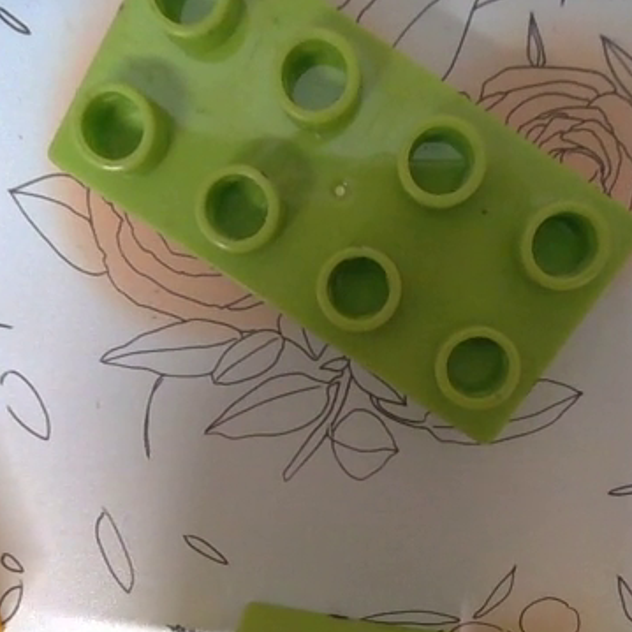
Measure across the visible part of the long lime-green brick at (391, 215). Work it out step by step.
Real size ≈ 6.3 cm
Endpoints: (109, 29), (570, 334)
Size in the image = √((570 - 109)² + (334 - 29)²) = 553 px
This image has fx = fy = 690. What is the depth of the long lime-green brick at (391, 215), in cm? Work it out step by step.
Distance = focal length × real size / size in the image = 690 × 6.3 / 553 = 7.9 cm
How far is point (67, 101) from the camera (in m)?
0.088
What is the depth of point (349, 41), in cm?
7.5
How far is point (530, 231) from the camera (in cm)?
7.3
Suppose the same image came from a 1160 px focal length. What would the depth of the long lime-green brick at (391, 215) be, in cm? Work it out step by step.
Distance = focal length × real size / size in the image = 1160 × 6.3 / 553 = 13.2 cm
